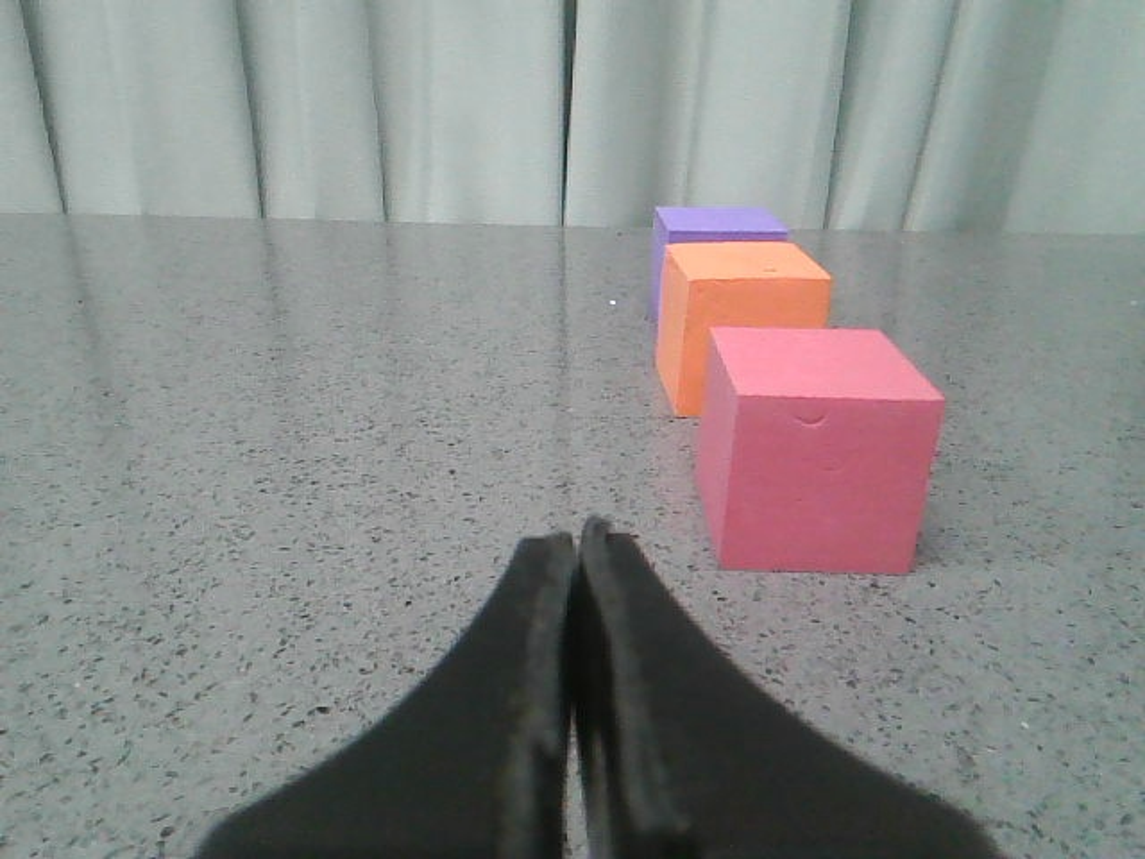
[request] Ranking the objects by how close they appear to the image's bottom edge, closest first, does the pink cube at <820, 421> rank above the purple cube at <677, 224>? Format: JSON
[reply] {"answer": "yes"}
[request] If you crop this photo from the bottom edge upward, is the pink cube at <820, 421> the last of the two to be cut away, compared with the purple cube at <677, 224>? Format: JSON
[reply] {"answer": "no"}
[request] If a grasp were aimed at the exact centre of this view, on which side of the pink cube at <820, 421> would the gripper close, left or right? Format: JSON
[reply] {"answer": "left"}
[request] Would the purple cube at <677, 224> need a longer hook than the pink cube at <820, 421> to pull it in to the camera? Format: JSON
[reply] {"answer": "yes"}
